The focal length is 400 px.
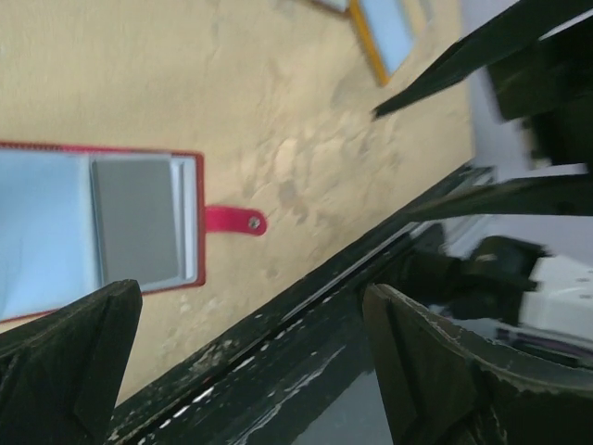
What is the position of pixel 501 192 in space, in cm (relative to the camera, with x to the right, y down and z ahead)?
(11.5, -1.7, 23.1)

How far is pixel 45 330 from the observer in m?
0.089

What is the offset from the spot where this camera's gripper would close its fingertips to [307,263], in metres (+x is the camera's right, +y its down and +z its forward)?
(0.027, 0.016, 0.257)

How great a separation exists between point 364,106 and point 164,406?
0.356 meters

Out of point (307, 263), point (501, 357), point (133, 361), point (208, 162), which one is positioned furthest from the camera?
point (307, 263)

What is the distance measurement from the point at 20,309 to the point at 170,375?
125 mm

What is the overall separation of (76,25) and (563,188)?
0.296 meters

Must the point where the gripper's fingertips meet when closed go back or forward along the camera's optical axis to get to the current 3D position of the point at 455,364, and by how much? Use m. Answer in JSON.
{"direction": "back", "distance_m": 0.067}

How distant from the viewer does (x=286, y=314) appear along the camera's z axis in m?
0.389

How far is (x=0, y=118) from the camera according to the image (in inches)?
8.48

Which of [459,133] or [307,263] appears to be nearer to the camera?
[307,263]

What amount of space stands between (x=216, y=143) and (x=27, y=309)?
175mm

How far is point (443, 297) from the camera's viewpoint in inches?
19.09

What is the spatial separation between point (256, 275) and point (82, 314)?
25.8cm

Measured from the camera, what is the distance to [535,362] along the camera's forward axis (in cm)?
8.0

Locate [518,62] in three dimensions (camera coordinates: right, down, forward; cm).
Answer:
(11.6, -8.4, 21.7)

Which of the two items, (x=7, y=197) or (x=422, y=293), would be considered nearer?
(x=7, y=197)

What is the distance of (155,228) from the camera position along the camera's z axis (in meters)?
0.275

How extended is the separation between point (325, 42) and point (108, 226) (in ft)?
0.909

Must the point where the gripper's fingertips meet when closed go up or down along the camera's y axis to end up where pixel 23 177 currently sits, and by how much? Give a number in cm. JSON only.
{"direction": "up", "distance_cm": 5.1}

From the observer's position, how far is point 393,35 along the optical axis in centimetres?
46.0

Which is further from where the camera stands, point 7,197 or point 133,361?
point 133,361

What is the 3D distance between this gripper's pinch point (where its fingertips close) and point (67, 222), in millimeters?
154

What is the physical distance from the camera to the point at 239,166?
0.336 meters

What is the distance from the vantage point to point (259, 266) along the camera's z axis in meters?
0.360

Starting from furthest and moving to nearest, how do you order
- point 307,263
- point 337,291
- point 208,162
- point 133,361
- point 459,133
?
point 459,133
point 337,291
point 307,263
point 208,162
point 133,361

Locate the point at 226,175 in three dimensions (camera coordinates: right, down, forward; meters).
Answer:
(-0.058, -0.039, 0.328)
